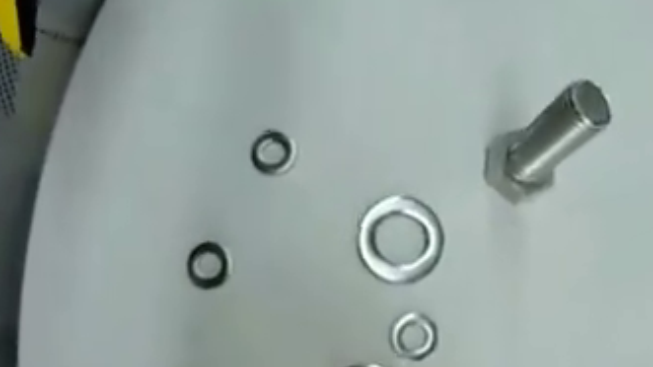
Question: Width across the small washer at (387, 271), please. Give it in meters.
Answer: 0.036

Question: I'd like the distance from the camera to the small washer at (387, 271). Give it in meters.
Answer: 0.169

